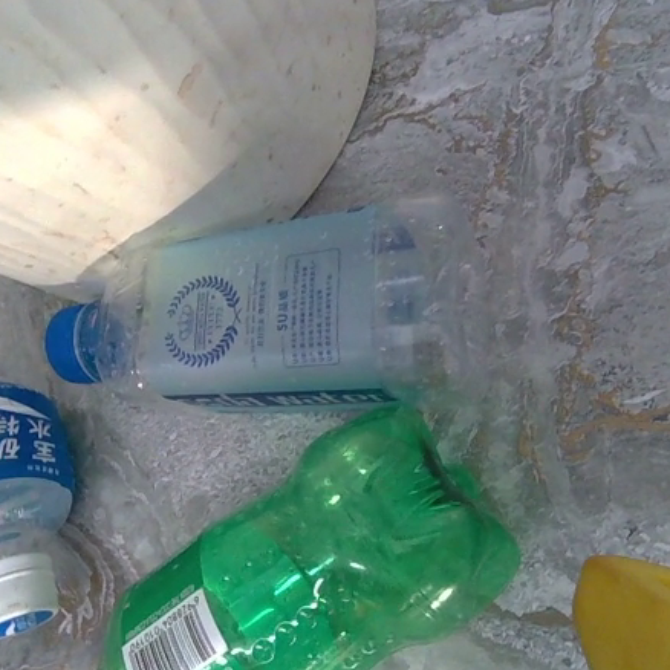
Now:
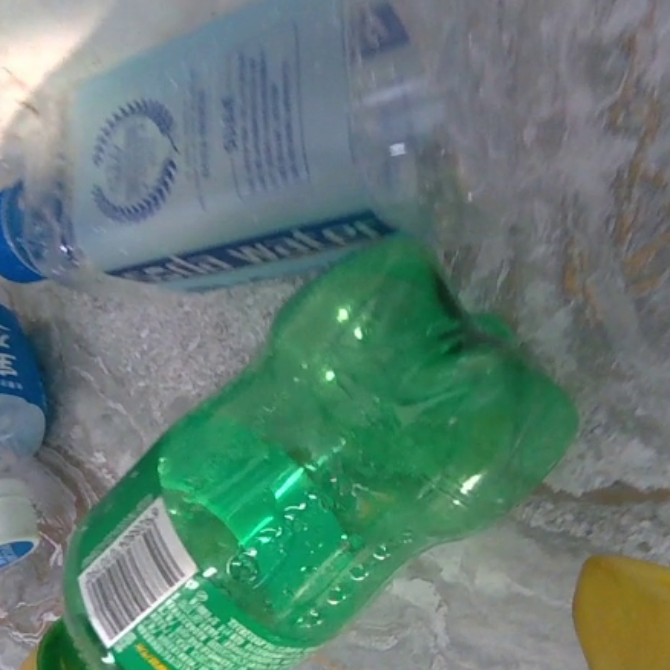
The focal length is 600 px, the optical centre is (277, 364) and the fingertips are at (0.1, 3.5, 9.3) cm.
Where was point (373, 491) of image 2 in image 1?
[367, 600]
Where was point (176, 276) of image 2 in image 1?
[218, 404]
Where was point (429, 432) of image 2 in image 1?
[413, 560]
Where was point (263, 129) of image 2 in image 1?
[309, 319]
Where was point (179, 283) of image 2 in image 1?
[217, 408]
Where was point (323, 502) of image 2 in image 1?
[330, 605]
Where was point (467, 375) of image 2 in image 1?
[443, 523]
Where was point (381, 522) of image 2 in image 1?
[371, 624]
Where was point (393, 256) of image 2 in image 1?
[398, 425]
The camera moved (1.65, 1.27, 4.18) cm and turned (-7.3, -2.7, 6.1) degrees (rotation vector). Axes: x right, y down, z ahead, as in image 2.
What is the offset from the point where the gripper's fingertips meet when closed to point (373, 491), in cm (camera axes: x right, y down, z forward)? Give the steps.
Match in image 1: (367, 600)
Lens distortion: small
Corrected for the turn = (367, 600) rotated by (7.3, 2.7, -6.1) degrees = (412, 505)
Shift in x = 412 - 373 = 39 px
Pixels from centre = 412 - 277 = 135 px
Depth = (focal length * move right - pixels from centre * move ahead) / shift = (600 * 1.65 - 135 * 4.18) / 39 = (990 - 564.3) / 39 = 425.7 / 39 = 10.9 cm
Right of the camera = (x - centre x) * depth / focal length = (373 - 277) * 10.9 / 600 = 1.7 cm
Down from the camera = (y - centre y) * depth / focal length = (491 - 364) * 10.9 / 600 = 2.3 cm
Offset = (right, down, depth) - fingertips = (1.7, 2.3, 10.9) - (0.1, 3.5, 9.3) = (1.6, -1.2, 1.6) cm
Would the fingertips close on that exact spot? no
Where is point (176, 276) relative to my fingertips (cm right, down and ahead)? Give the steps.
Match in image 1: (218, 404)
Lens distortion: small
Corrected for the turn = (218, 404) rotated by (7.3, 2.7, -6.1) degrees = (247, 332)
Shift in x = 247 - 176 = 71 px
Pixels from centre = 247 - 277 = -30 px
Depth = (focal length * move right - pixels from centre * move ahead) / shift = (600 * 1.65 - (-30) * 4.18) / 71 = (990 - (-125.4)) / 71 = 1115.4 / 71 = 15.7 cm
Right of the camera = (x - centre x) * depth / focal length = (176 - 277) * 15.7 / 600 = -2.6 cm
Down from the camera = (y - centre y) * depth / focal length = (276 - 364) * 15.7 / 600 = -2.3 cm
Offset = (right, down, depth) - fingertips = (-2.6, -2.3, 15.7) - (0.1, 3.5, 9.3) = (-2.7, -5.8, 6.4) cm
Would the fingertips close on that exact spot? no
